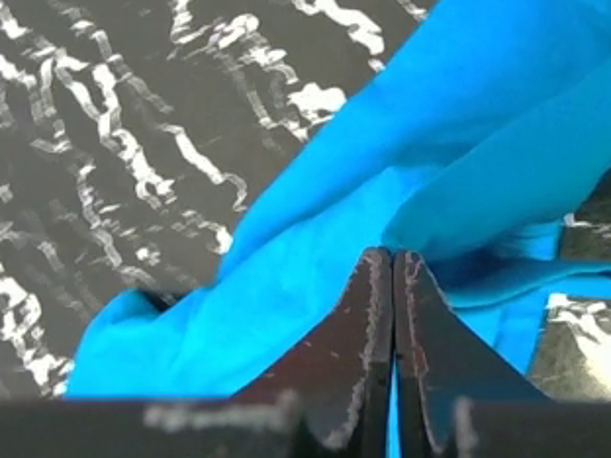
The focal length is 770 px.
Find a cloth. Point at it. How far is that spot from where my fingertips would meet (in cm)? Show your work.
Where the fingertips would meet: at (392, 267), depth ≈ 14.9 cm
Cloth: at (447, 128), depth ≈ 40.0 cm
Forward = object depth − fingertip depth = 40.0 − 14.9 = 25.1 cm
Right of the fingertips ≈ 2.6 cm
Down from the fingertips ≈ -4.0 cm
Straight-line distance = √(forward² + right² + down²) = √(25.1² + 2.6² + (-4.0)²) = 25.5 cm
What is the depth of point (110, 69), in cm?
55.1
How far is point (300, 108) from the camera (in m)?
0.472
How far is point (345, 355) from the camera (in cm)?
9.2
